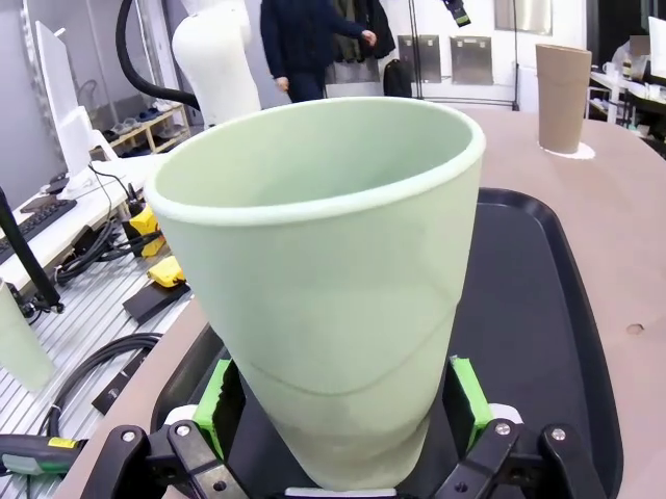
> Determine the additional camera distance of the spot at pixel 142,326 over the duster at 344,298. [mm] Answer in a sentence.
I'd need a view that shows the duster, and this one doesn't.
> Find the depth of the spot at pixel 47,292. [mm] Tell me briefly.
Close to 415 millimeters.
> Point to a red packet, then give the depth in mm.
I'd need a view that shows the red packet, and this one doesn't.
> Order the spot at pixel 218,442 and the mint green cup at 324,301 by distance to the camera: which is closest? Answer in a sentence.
The mint green cup at 324,301 is nearer.
